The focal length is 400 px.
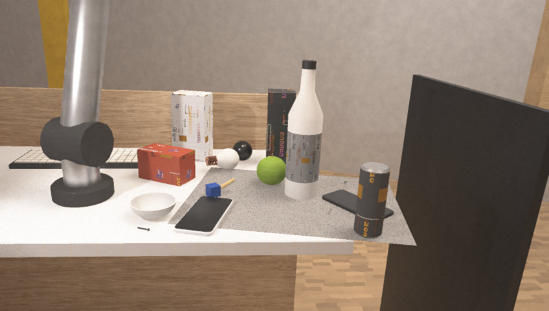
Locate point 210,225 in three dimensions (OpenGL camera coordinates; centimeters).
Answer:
(-12.0, -13.1, -75.3)

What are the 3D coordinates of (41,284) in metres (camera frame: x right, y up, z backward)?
(-0.834, -0.461, -1.449)

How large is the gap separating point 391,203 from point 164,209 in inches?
19.24

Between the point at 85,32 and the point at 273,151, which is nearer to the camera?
the point at 85,32

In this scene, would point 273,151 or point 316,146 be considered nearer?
point 316,146

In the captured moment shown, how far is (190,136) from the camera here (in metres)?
1.110

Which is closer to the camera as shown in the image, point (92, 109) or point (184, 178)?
point (92, 109)

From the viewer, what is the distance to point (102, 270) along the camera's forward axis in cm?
145.2

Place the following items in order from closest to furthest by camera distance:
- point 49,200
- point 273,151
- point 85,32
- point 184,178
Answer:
point 85,32
point 49,200
point 184,178
point 273,151

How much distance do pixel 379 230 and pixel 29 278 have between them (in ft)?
4.283

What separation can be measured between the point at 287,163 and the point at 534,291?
62.68 inches

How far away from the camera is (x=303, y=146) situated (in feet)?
2.844

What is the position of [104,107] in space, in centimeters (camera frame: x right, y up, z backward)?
(-53.7, 15.2, -127.8)

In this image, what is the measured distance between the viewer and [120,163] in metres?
1.044

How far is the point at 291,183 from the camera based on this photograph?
35.50 inches

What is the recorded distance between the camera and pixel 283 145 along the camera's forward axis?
1.094 meters

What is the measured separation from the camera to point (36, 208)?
2.654 feet

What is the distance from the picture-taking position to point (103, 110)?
4.202ft

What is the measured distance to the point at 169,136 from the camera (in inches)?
52.10

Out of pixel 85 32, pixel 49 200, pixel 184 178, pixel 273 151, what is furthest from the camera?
pixel 273 151

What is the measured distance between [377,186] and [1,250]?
65.4cm

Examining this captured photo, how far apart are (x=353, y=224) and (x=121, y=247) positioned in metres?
0.433

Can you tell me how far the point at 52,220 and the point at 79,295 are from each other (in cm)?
85.9
